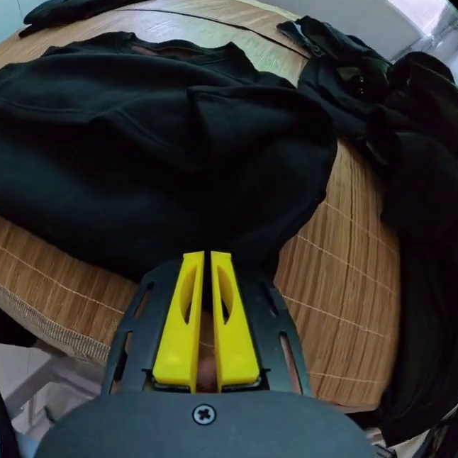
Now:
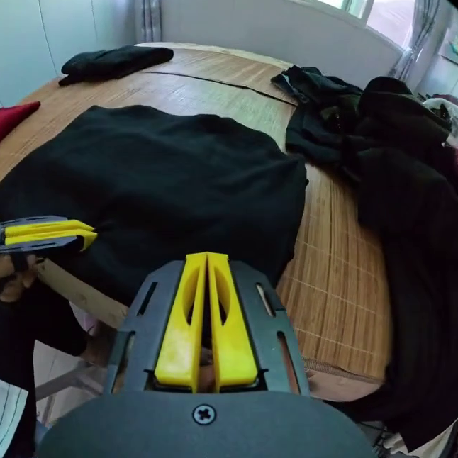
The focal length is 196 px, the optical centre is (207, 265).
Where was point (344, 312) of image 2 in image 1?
[353, 339]
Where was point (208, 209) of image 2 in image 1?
[186, 199]
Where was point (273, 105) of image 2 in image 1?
[279, 52]
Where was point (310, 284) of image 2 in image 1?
[322, 308]
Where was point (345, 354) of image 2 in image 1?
[346, 387]
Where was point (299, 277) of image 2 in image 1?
[310, 300]
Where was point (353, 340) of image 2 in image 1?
[357, 371]
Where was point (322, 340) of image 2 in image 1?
[325, 377]
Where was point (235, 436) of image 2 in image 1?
on the gripper
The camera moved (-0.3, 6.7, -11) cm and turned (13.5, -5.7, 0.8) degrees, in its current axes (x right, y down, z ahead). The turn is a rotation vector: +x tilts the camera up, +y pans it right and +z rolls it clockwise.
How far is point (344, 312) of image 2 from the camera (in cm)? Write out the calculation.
Same point in image 1: (353, 339)
Lens distortion: too large to triangulate
Depth by eye ≈ 27.5 cm
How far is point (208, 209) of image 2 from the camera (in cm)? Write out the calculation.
Same point in image 1: (186, 199)
Lens distortion: small
With the camera's turn undone = (186, 199) rotated by (-13.5, 5.7, -0.8) degrees = (206, 248)
Shift in y = 248 - 209 = 39 px
Pixels from centre = 248 - 265 = -17 px
Depth = (focal length * move down - pixels from centre * move ahead) / shift = (196 * 6.7 - (-17) * (-11)) / 39 = (1313.2 - 187) / 39 = 1126.2 / 39 = 28.9 cm
